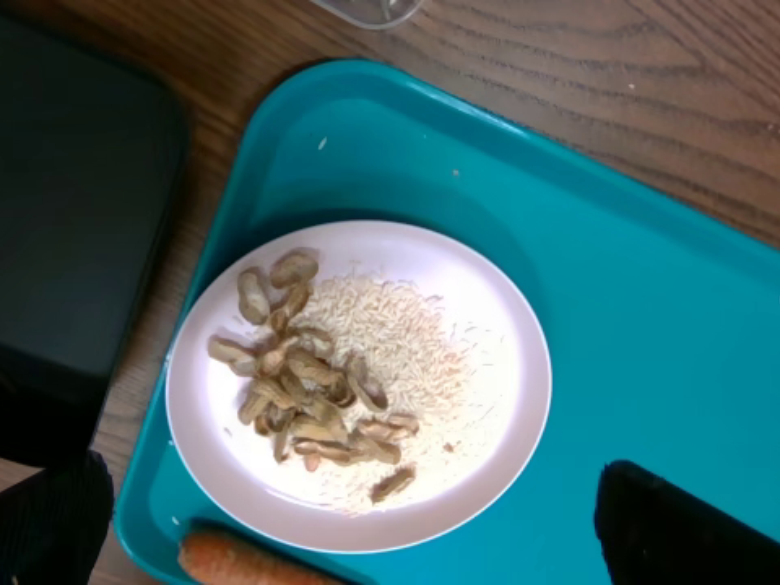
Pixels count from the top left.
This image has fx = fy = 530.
dist the teal tray near (714, 338) to the carrot near (221, 561) (cm) = 29.2
the plate span across (cm) = 18.5
sensor-to-plate distance (cm) = 24.5
